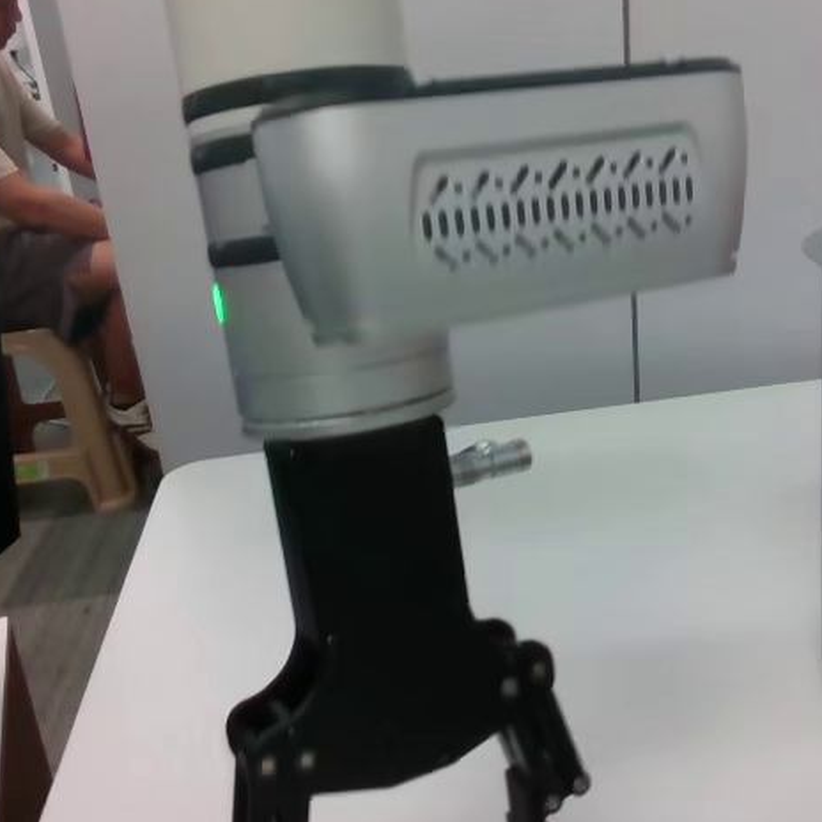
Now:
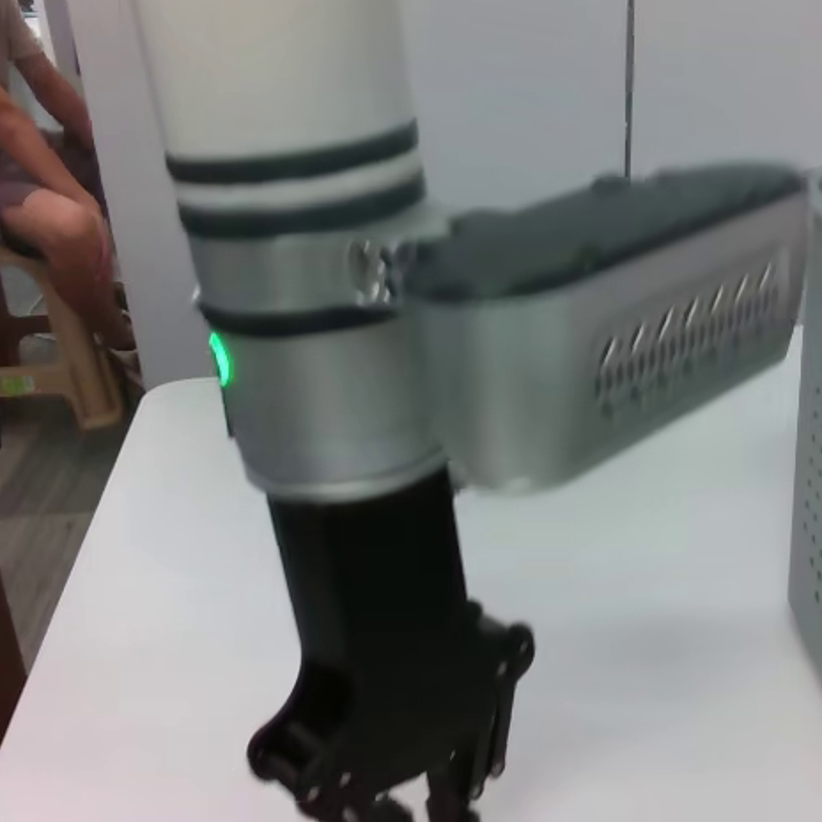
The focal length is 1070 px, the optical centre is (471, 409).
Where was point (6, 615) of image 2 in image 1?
[28, 706]
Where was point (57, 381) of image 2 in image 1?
[72, 466]
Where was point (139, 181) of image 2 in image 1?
[153, 267]
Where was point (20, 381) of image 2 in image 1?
[34, 468]
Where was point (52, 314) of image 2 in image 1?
[66, 399]
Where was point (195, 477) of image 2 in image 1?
[218, 558]
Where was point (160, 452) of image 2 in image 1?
[181, 534]
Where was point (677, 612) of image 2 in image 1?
[711, 676]
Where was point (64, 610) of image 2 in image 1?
[91, 699]
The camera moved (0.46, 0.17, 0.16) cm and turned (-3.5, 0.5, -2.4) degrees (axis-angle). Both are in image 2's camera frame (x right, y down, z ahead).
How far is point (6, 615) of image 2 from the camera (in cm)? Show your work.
In image 1: (28, 706)
Lens distortion: small
Corrected for the turn = (28, 706) rotated by (3.5, -0.5, 2.4) degrees = (13, 619)
Parallax in x = 13 - 6 = 7 px, too small to triangulate
Depth ≈ 99.3 cm
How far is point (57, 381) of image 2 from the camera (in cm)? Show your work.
In image 1: (72, 466)
Lens distortion: small
Corrected for the turn = (72, 466) rotated by (3.5, -0.5, 2.4) degrees = (61, 384)
Parallax in x = 61 - 57 = 4 px, too small to triangulate
Depth ≈ 236.5 cm
